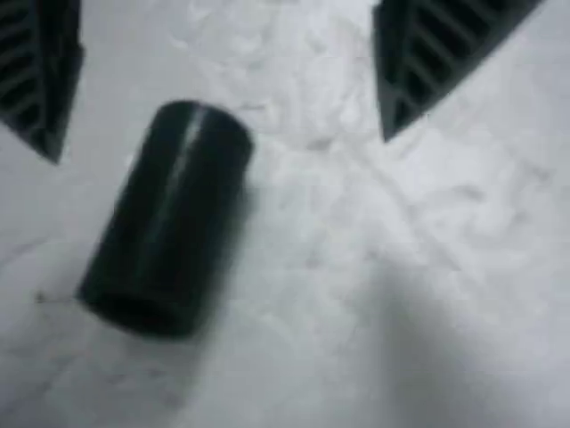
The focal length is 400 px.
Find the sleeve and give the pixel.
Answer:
(165, 218)

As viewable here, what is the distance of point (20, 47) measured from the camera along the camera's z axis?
9.1 cm
